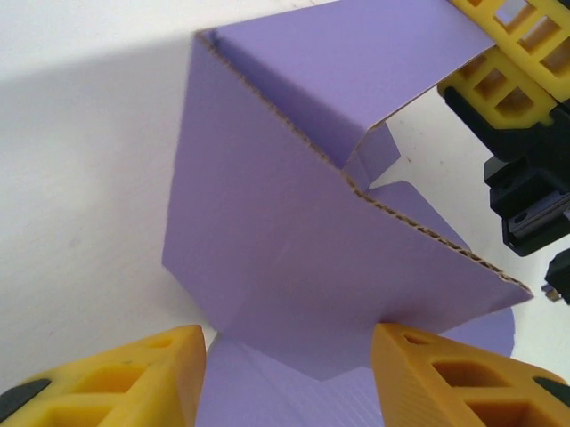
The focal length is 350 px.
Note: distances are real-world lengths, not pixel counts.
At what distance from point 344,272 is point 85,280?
0.11 metres

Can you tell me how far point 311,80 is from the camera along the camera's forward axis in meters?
0.07

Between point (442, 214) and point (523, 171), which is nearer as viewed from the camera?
point (523, 171)

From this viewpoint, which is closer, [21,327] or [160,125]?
[21,327]

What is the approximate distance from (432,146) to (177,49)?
218 millimetres

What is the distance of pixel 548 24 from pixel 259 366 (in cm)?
17.6

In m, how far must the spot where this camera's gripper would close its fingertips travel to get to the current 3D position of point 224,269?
0.03

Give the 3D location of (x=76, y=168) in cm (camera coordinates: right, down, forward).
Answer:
(-9.2, -2.0, 15.6)

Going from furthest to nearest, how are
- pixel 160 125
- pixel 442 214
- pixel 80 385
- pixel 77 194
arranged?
pixel 442 214
pixel 160 125
pixel 77 194
pixel 80 385

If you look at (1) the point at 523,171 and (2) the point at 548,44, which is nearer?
(2) the point at 548,44

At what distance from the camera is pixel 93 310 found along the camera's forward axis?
0.14 m

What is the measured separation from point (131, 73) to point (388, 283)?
177 millimetres

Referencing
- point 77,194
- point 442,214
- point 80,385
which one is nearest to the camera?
point 80,385

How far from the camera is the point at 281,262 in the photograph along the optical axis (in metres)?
0.09

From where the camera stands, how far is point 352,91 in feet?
0.24

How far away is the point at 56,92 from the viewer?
165 mm

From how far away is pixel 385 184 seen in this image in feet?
0.82

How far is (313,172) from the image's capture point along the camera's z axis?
72 mm

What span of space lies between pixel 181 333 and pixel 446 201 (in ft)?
0.83

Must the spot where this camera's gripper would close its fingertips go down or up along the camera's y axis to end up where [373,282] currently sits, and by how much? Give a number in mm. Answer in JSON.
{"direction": "up", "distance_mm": 18}

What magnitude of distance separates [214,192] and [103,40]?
0.15 meters

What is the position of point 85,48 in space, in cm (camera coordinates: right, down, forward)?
(-10.3, -8.7, 18.2)

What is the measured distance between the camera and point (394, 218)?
0.07 metres

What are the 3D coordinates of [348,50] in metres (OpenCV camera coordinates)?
(0.016, -0.039, 0.083)

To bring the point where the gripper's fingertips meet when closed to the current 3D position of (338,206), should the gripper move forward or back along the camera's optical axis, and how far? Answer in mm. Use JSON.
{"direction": "back", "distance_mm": 19}

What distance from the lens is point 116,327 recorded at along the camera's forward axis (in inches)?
5.47

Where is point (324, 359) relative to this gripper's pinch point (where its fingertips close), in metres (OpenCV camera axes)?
(0.013, 0.015, 0.025)
